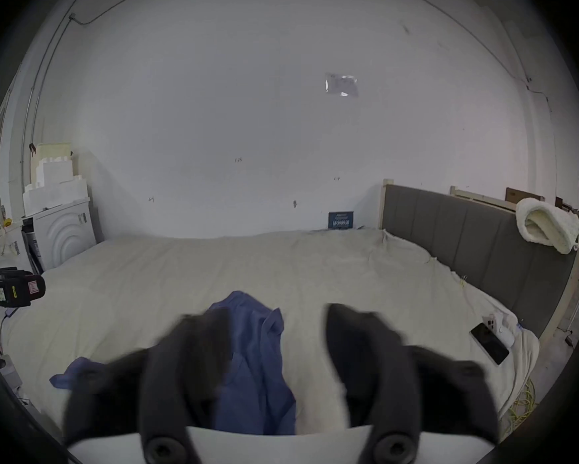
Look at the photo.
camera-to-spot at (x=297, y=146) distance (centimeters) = 106.8
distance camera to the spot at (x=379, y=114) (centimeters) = 103.3
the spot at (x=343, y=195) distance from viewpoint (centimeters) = 119.1
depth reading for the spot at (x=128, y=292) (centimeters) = 49.8
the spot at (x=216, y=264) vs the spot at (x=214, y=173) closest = spot at (x=216, y=264)
